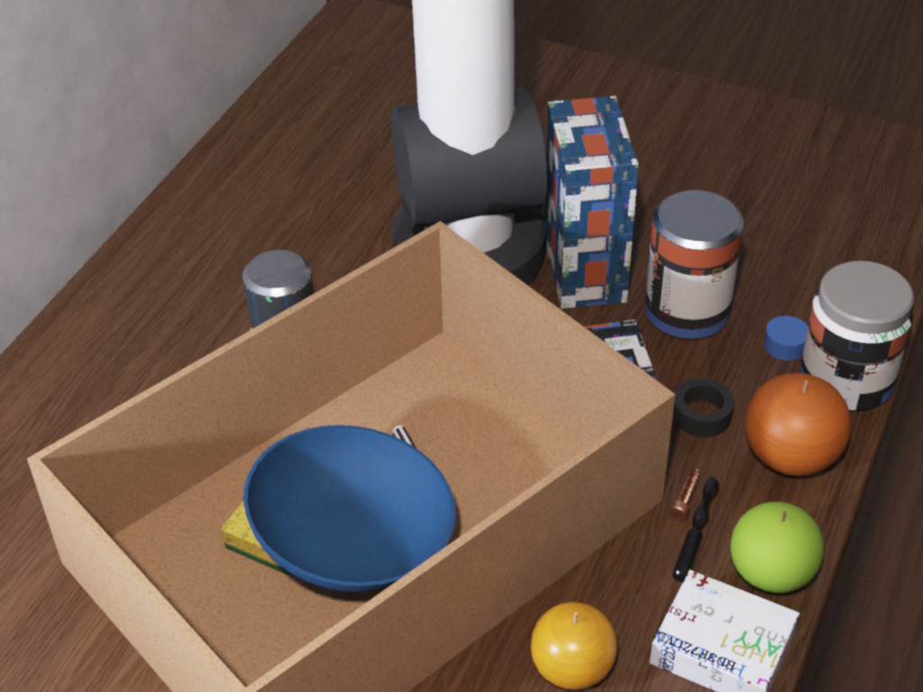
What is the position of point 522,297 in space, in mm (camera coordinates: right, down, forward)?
(47, -37, 1183)

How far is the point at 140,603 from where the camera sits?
1010 millimetres

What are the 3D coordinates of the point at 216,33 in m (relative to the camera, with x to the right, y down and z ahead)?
(-0.247, -0.315, 1.535)

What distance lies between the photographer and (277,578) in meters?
1.130

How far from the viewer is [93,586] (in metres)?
1.100

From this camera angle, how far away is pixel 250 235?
1.412m

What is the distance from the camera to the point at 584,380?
117.2 cm

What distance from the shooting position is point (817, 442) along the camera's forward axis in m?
1.147

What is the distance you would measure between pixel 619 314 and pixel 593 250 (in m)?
0.070

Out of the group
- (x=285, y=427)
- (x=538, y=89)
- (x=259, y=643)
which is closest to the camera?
(x=259, y=643)

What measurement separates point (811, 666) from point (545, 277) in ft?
2.937

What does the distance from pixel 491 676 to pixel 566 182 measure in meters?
0.405

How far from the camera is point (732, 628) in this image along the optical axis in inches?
41.88

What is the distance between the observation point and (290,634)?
3.593 ft

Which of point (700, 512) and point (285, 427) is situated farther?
point (285, 427)

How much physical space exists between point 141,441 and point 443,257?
0.957ft

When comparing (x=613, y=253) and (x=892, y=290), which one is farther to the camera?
(x=613, y=253)
